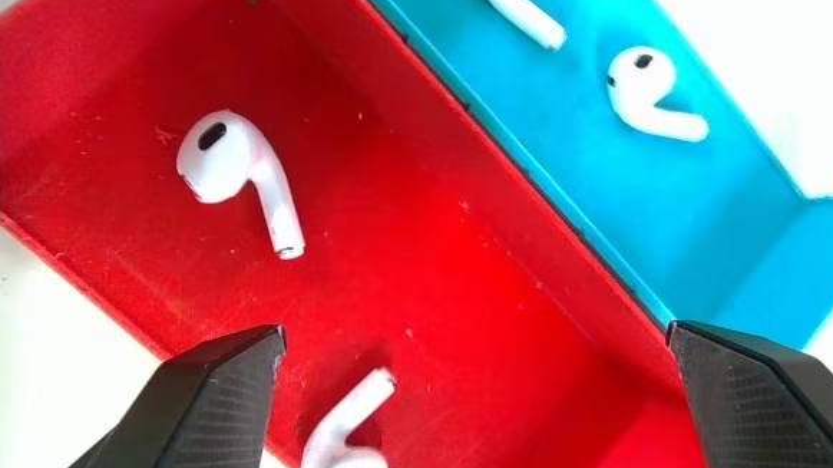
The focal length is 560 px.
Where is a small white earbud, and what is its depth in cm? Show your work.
Position in the image: (224, 152)
Edges: (187, 134), (295, 211)
Size in pixels = √((295 - 187)² + (211 - 134)²) = 133 px
True size ≈ 3.6 cm
Distance from the camera = focal length · true size / size in pixels = 560 · 3.6 / 133 = 15.2 cm
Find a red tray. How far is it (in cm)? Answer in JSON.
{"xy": [534, 432], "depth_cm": 20.8}
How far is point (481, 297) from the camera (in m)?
0.203
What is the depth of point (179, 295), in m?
0.169
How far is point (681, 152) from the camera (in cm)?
22.7
